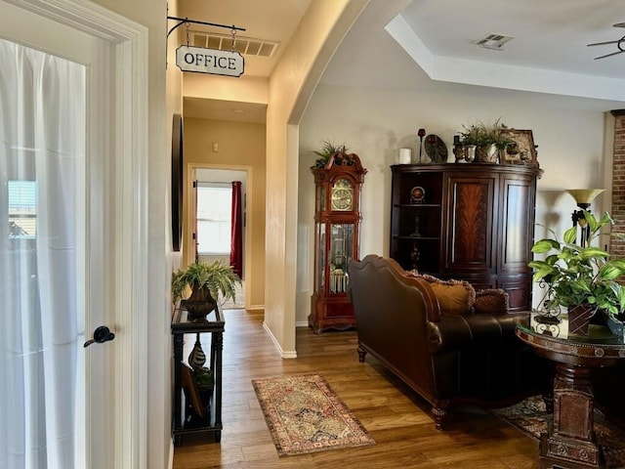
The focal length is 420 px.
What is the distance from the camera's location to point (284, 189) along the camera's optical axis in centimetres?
424

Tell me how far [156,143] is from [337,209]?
337 centimetres

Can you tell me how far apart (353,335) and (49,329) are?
12.7 feet

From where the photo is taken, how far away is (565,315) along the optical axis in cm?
267

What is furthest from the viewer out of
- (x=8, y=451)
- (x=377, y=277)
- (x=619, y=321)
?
(x=377, y=277)

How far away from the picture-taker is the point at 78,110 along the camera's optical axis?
1.62m

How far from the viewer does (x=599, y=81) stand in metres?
5.55

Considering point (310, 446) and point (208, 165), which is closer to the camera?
point (310, 446)

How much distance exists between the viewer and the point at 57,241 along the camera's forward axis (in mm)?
1563

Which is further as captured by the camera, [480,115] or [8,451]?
[480,115]

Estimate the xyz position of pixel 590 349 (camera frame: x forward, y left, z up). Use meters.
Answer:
(2.11, -1.40, -0.58)

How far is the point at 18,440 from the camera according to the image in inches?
56.8

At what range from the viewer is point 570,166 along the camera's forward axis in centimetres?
613

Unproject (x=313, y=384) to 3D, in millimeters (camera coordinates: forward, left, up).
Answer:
(3521, -12, -1256)

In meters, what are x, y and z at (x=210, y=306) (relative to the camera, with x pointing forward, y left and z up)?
(2.60, 0.63, -0.44)

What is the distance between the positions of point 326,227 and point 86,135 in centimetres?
357

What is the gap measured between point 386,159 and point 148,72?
161 inches

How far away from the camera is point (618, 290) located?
2.16 meters

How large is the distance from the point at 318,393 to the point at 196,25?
341cm

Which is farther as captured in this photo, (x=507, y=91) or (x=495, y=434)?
(x=507, y=91)

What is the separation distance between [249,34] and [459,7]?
1.92m

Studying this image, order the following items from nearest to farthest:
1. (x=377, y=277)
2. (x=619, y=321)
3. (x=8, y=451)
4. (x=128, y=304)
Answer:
(x=8, y=451) < (x=128, y=304) < (x=619, y=321) < (x=377, y=277)

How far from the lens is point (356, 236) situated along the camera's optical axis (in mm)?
5152
